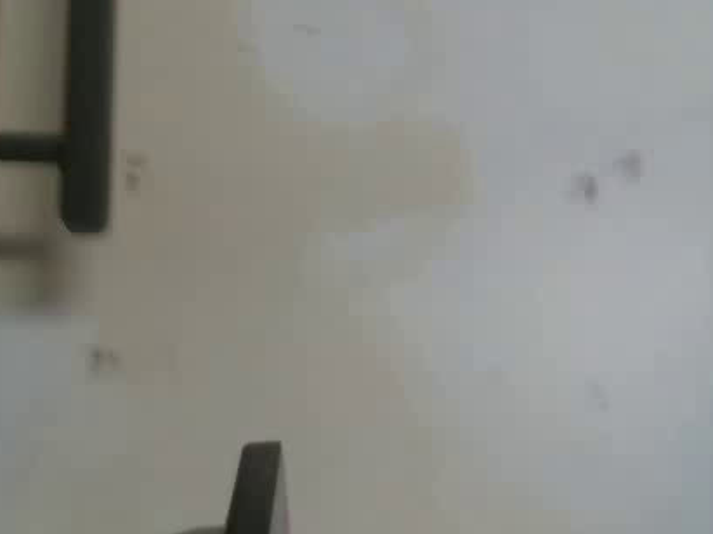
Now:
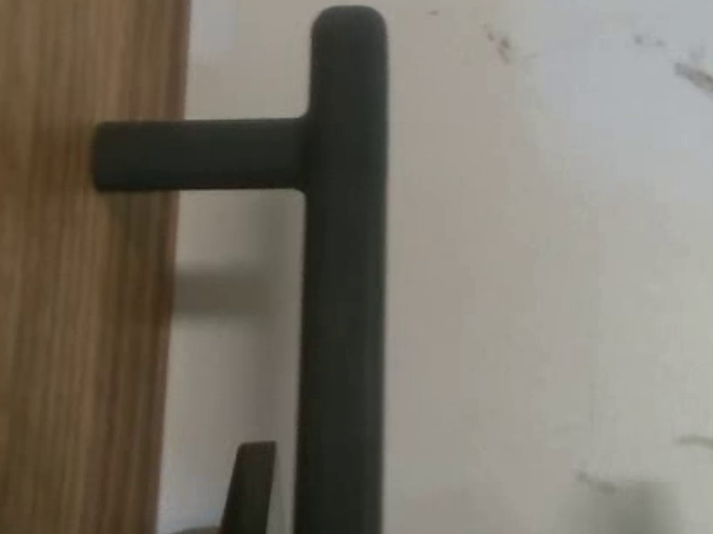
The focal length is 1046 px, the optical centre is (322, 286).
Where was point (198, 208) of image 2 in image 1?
out of view
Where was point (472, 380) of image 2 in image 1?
out of view
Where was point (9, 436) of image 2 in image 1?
out of view
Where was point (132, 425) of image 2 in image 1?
out of view
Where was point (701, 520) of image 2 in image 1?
[301, 69]
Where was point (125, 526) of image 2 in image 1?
out of view
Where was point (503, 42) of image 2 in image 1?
out of view
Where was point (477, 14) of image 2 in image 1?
out of view
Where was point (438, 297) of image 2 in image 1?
out of view
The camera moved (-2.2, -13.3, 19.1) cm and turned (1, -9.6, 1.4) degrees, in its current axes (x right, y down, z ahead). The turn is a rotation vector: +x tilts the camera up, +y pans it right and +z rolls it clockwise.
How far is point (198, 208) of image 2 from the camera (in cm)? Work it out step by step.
Match in image 1: out of view, so can't triangulate
Estimated depth ≈ 26.4 cm
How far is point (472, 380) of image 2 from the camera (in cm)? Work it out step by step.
Match in image 1: out of view, so can't triangulate
Estimated depth ≈ 24.4 cm
